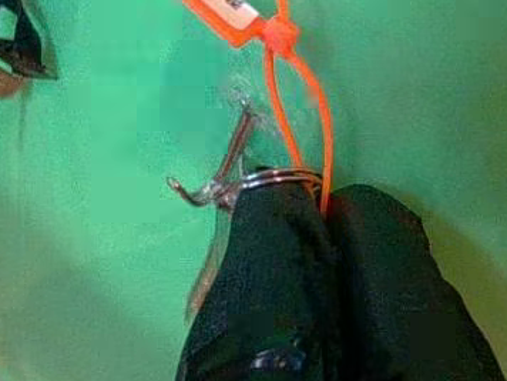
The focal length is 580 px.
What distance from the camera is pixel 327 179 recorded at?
103 mm

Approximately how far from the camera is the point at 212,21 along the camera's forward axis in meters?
0.098

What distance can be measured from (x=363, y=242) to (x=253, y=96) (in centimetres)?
4.2

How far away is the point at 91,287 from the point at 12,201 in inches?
2.09

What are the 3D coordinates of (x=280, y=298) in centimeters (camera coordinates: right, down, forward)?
(0.3, 1.2, 6.6)

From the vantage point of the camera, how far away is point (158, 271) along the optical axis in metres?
0.168

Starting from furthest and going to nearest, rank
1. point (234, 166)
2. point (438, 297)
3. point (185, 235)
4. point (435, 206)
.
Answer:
point (185, 235), point (234, 166), point (435, 206), point (438, 297)

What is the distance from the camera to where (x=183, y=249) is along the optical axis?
0.504ft

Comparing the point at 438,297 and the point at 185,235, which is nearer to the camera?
the point at 438,297

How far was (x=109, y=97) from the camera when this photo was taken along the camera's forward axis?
151 mm

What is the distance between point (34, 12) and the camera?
0.529 ft

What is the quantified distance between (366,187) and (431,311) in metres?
0.033

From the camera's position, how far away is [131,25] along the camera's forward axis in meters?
0.132

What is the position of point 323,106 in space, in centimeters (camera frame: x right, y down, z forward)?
(1.2, -1.5, 10.0)

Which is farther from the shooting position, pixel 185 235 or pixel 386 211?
pixel 185 235

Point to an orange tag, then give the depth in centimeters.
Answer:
(224, 5), 10.0 centimeters

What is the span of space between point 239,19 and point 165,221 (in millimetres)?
72

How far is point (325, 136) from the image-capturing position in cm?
10.2

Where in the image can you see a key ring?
(280,180)
